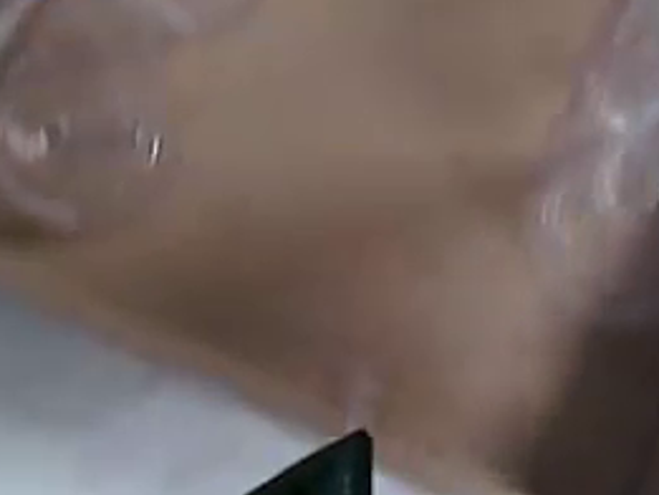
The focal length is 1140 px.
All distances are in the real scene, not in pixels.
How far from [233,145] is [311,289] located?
0.034 m

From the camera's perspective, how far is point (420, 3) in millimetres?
247

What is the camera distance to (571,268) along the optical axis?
212mm

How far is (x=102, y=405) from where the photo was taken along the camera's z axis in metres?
0.229

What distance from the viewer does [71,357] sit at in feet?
0.761

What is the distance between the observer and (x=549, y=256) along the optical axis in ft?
0.726

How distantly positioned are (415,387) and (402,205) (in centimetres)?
3.8

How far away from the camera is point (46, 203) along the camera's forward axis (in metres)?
0.238

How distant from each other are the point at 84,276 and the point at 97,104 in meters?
0.036

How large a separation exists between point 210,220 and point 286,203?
16mm

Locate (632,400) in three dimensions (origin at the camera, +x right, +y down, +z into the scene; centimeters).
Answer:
(6.0, 3.0, 22.0)

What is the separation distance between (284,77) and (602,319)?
0.272ft

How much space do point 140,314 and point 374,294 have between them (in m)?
0.046

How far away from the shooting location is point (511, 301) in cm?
22.7

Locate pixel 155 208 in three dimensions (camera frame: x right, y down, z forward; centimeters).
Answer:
(-3.5, -0.8, 23.7)

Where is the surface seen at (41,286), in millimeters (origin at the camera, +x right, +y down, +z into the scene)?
(-46, 7, 192)

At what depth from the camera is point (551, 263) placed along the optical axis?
8.70 inches

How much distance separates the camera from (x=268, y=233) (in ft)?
0.768
